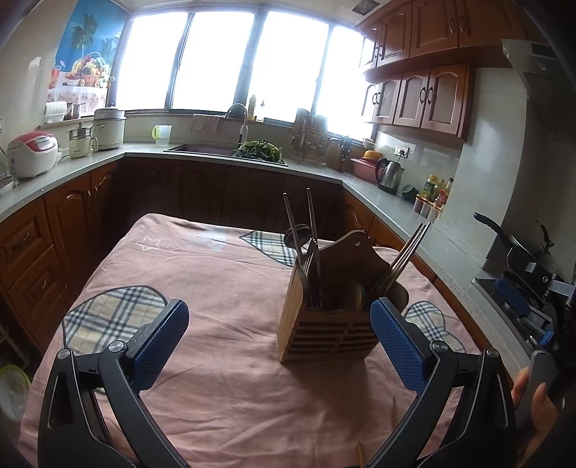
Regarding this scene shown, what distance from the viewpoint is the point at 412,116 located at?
996 mm

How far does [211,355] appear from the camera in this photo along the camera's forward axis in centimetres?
25.9

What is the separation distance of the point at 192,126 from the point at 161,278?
5.286ft

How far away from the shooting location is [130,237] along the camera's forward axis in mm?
445

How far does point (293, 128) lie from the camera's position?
1.529m

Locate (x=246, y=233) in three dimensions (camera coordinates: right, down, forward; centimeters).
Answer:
(-8.1, -0.7, 58.2)

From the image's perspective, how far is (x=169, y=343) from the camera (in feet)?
0.273

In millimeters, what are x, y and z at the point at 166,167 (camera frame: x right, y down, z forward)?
(-673, -416, 1196)

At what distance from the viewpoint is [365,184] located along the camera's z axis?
55.57 inches

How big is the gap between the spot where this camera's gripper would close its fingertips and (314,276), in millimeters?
144

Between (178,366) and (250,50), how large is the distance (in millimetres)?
2201

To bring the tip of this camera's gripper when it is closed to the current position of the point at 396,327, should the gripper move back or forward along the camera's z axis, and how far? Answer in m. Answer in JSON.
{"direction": "back", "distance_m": 0.052}

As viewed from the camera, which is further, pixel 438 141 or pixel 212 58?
pixel 212 58

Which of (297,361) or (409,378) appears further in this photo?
(297,361)

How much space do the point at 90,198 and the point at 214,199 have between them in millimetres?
767

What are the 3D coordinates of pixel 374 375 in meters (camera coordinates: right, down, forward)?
(0.148, 0.212, 0.267)

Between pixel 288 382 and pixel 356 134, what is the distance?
6.958 ft

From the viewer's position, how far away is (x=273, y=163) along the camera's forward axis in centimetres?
131.9

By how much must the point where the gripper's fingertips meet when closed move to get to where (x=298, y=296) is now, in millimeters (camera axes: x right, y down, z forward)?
(24, 31, 104)

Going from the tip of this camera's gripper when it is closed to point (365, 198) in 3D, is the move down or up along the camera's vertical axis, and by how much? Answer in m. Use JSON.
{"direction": "up", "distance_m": 0.223}

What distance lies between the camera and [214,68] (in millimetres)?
1524

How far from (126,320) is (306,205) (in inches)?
49.06

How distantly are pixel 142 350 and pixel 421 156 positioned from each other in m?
1.729

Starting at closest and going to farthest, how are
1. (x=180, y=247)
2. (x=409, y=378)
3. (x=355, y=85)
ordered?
(x=409, y=378)
(x=180, y=247)
(x=355, y=85)

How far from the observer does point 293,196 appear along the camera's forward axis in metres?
1.363

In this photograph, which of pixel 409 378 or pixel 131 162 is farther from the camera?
pixel 131 162

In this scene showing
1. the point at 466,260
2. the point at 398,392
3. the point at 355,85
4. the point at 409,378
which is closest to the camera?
the point at 409,378
